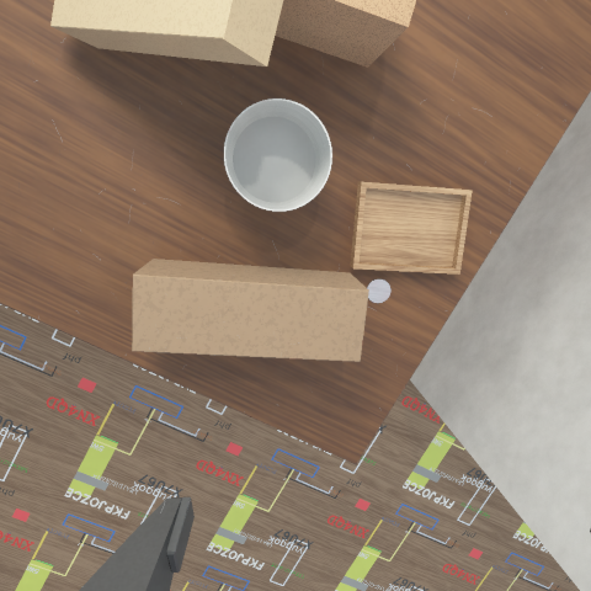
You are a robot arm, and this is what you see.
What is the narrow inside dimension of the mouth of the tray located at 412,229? Around 67mm.
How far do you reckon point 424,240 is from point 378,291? Around 62mm.
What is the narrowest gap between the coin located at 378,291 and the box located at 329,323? Around 18mm.
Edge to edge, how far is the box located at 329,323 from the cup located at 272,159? Around 54mm.
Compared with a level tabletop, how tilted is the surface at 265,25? Around 48 degrees.
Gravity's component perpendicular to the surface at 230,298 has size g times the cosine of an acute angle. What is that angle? Around 0 degrees.
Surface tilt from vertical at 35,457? Around 90 degrees.
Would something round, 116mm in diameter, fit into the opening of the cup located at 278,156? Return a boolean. False
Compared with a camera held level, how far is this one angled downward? Around 76 degrees.
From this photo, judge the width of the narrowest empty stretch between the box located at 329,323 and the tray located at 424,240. Around 6mm.
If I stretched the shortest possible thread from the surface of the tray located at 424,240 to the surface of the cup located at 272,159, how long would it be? Around 38mm.
